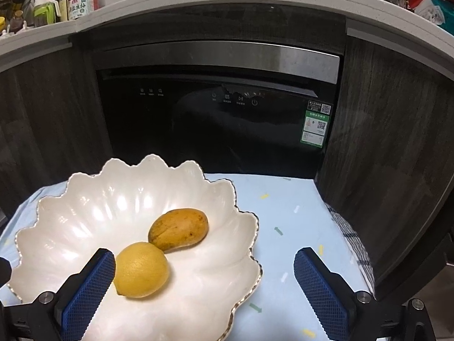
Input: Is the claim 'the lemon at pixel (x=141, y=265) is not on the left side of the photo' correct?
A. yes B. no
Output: B
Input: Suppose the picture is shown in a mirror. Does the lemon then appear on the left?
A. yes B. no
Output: B
